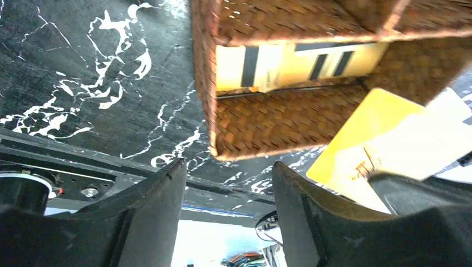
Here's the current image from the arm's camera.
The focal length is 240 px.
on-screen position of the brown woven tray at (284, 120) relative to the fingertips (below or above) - above
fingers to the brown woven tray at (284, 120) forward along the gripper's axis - 7.5 centimetres
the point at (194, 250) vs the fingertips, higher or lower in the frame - lower
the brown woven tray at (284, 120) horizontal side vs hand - right
